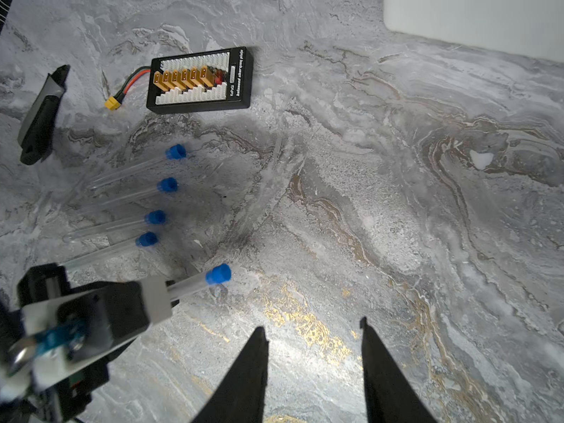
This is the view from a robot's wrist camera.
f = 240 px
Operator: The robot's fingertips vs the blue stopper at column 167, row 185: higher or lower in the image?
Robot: The robot's fingertips are lower in the image.
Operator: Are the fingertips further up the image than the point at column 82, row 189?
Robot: No.
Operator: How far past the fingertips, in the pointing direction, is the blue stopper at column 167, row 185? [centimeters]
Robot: It's 21.6 centimeters.
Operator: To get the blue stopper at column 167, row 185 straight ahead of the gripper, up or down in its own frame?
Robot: Move down.
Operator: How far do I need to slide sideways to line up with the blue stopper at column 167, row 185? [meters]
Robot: Something like 0.194 meters to the left.
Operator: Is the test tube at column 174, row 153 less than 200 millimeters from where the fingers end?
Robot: No.
